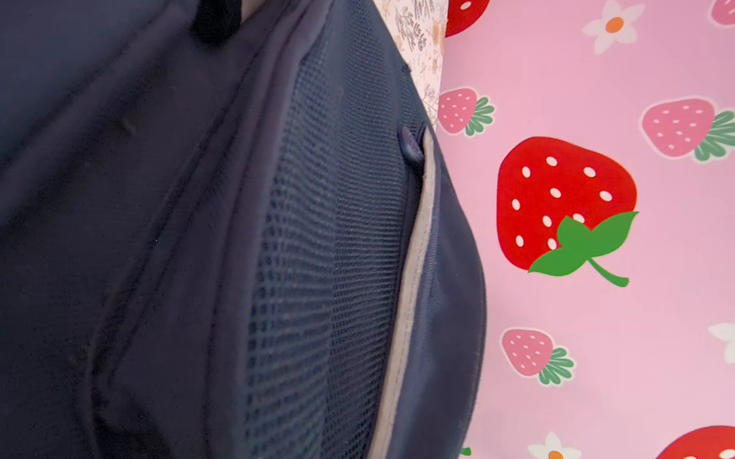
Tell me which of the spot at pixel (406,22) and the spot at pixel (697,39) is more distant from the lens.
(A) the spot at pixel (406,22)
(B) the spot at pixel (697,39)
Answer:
B
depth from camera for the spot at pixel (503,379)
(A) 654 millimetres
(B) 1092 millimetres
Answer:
A
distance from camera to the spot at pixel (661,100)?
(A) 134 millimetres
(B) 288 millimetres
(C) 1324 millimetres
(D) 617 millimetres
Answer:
D
